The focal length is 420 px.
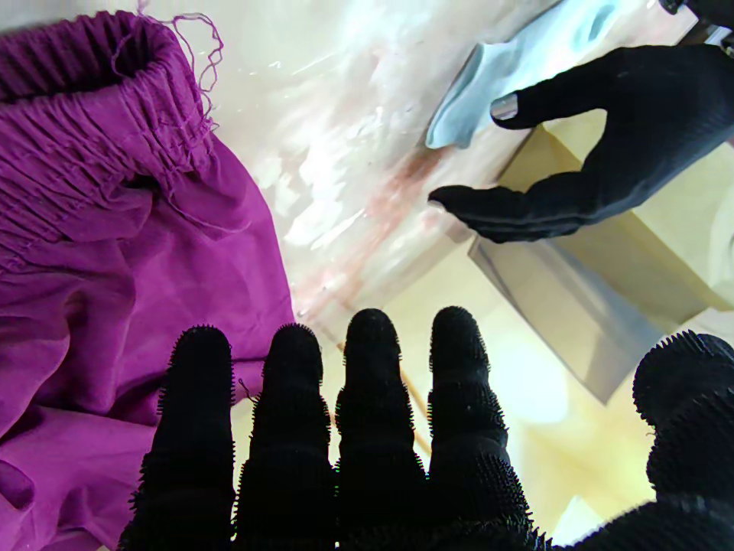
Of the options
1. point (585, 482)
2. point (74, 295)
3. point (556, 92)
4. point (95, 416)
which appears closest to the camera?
point (74, 295)

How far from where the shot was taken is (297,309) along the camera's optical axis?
0.344m

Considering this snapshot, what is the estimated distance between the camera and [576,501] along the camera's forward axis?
0.659 meters

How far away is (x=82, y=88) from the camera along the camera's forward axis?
86 mm

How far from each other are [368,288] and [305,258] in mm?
204

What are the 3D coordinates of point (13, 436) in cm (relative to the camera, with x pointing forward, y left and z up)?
(15.4, 12.8, -5.8)

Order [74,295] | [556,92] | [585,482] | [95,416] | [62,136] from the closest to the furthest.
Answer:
1. [62,136]
2. [74,295]
3. [95,416]
4. [556,92]
5. [585,482]

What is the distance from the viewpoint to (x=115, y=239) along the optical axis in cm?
12.6

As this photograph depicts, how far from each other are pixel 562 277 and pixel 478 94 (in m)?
0.647

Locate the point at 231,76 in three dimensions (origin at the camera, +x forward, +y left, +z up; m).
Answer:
(0.125, 0.040, 0.058)

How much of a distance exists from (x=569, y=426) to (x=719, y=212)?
17.15 inches

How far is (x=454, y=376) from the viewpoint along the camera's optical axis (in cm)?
11.1

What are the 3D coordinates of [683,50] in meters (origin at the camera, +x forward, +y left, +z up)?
(0.212, -0.166, 0.118)

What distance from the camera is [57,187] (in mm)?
99

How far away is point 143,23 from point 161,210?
0.069 meters

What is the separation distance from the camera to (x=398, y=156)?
0.827ft

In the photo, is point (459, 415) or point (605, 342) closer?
point (459, 415)

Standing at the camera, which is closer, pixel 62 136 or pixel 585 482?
pixel 62 136

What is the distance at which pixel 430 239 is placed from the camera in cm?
51.0

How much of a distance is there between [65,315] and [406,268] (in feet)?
1.426

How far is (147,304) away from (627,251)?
1.523ft

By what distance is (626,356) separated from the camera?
778 mm

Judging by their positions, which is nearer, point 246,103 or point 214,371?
point 214,371
